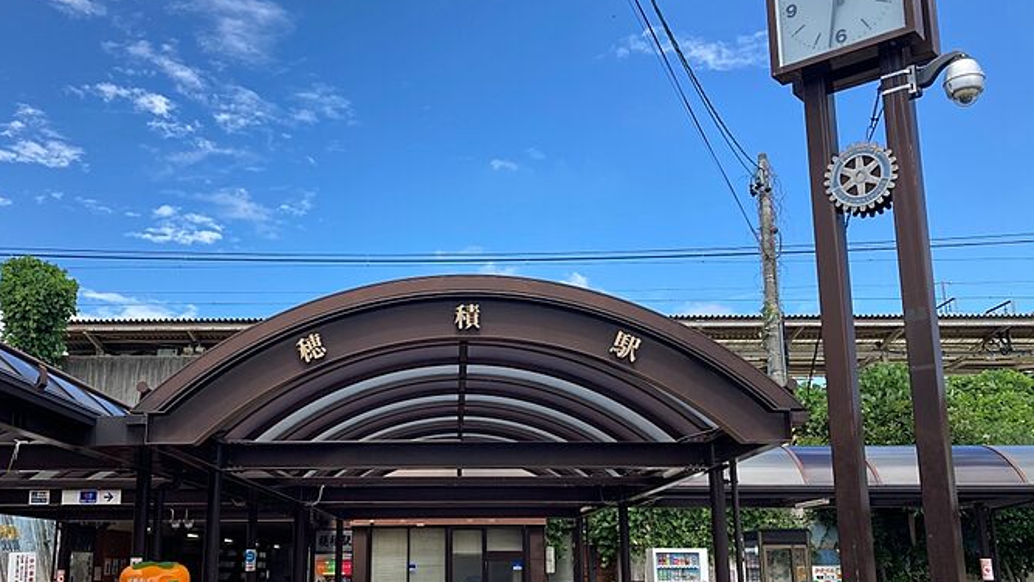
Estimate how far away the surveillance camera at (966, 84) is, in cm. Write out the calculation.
Opposite edges: (964, 55), (964, 107)
Real size ≈ 32.1 cm
Size in the image = 107 - 55 = 52 px
Focal length ≈ 940 px
Distance from the camera = focal length × real size / size in the image = 940 × 32.1 / 52 = 580.3 cm
